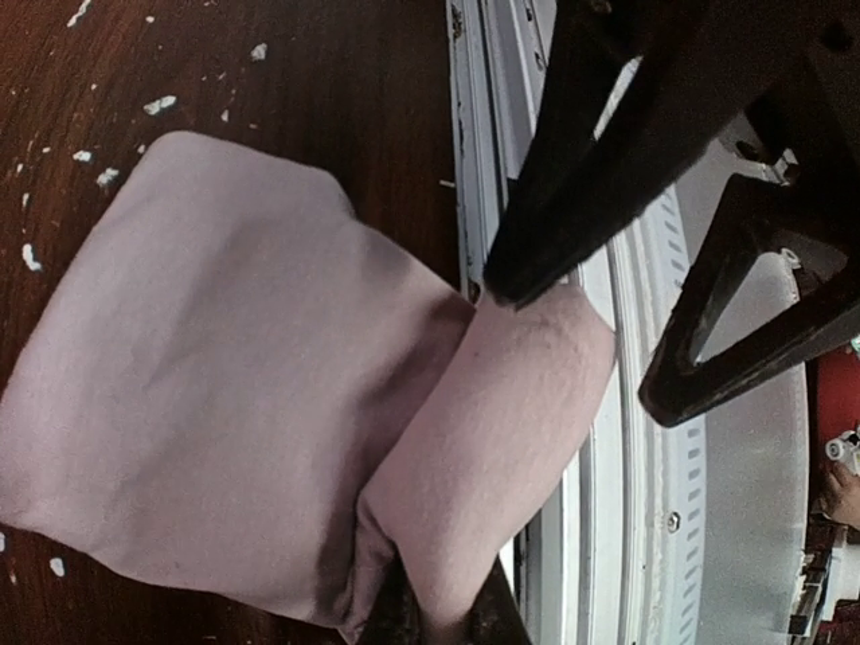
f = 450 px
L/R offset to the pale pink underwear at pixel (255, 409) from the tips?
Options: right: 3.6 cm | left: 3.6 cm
left: 3.6 cm
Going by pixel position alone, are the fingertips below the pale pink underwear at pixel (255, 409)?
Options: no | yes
yes
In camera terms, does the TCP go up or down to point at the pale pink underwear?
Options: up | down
up
